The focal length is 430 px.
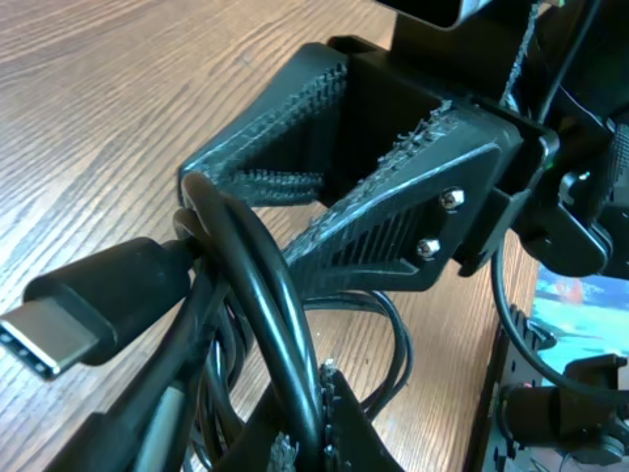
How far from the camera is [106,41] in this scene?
16.02 inches

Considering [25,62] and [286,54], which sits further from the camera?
[286,54]

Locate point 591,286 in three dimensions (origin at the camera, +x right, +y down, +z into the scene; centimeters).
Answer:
(67.9, 12.4, 103.4)

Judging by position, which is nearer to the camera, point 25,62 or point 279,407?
point 279,407

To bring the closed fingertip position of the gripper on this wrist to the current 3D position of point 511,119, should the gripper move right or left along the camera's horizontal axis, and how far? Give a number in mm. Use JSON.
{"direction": "right", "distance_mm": 66}

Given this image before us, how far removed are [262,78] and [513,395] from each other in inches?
18.36

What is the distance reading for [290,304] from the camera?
0.224 feet

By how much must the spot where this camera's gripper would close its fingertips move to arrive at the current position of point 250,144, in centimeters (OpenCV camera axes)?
(-2.0, -6.3, 4.1)

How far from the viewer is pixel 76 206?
1.121 feet

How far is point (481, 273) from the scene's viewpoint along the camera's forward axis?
60.1cm

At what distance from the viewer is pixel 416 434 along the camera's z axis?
0.446 metres

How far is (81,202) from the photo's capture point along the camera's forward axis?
345 mm

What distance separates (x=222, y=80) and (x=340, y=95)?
1.129 ft

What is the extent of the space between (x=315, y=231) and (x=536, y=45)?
5.08 inches

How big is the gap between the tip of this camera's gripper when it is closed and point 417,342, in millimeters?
422

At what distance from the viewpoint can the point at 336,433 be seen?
2.52 inches

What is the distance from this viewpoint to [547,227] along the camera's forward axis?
0.674 feet

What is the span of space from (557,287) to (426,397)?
29.55 inches

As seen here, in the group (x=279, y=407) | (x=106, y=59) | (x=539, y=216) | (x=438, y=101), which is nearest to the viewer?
(x=279, y=407)

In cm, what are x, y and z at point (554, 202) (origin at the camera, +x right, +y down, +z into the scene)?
(11.1, -1.5, 19.5)

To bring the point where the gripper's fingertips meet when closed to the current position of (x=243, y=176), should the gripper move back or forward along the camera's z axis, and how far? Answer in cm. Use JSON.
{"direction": "forward", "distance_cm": 4.9}

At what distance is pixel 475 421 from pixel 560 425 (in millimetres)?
101

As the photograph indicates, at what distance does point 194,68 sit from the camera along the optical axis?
0.453 meters

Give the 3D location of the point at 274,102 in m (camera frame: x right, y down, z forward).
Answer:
(-0.013, -0.045, 0.143)

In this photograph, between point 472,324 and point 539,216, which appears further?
point 472,324

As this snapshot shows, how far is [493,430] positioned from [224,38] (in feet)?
1.754

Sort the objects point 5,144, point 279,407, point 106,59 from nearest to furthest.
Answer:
point 279,407
point 5,144
point 106,59
